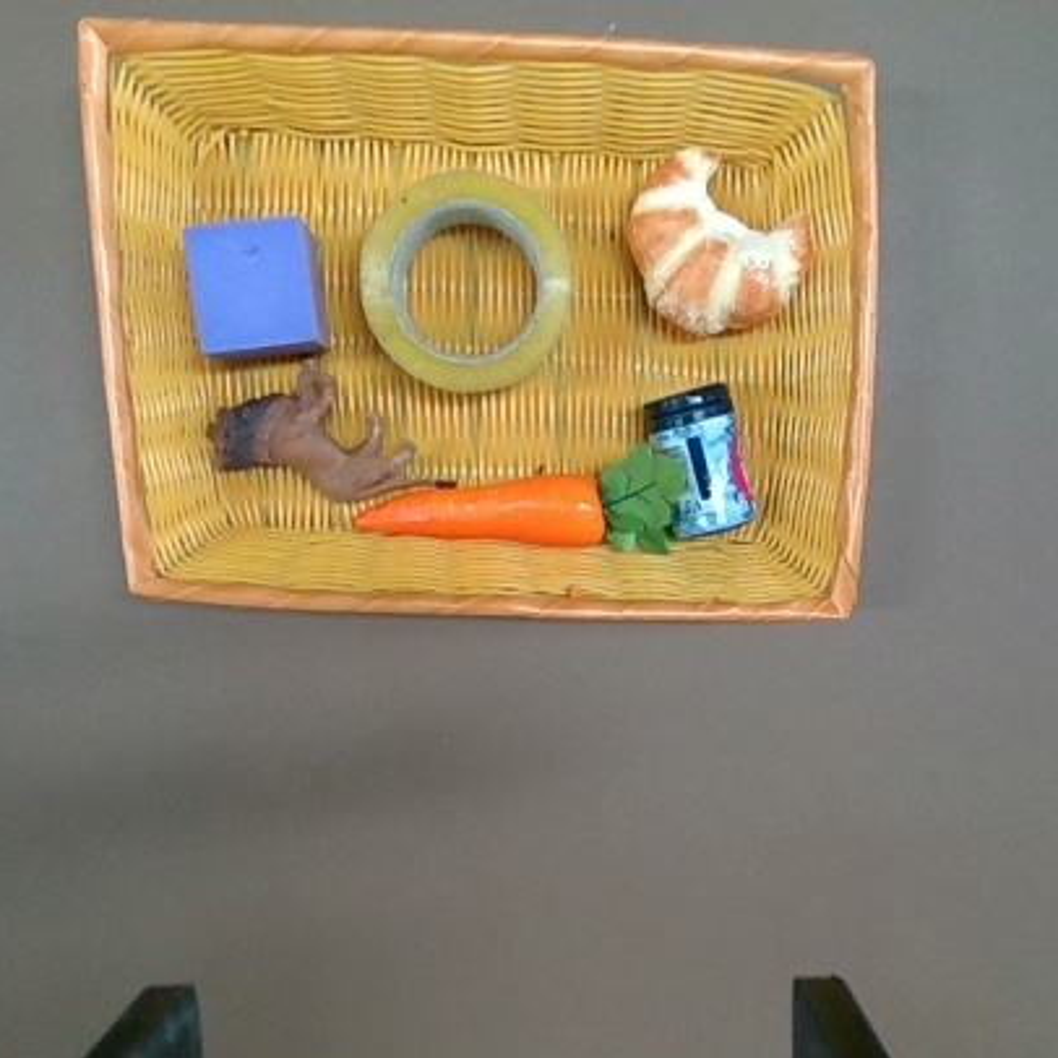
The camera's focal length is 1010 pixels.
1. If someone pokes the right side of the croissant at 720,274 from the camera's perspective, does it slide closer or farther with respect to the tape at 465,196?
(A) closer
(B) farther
(A) closer
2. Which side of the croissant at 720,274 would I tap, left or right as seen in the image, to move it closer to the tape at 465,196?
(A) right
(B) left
(A) right
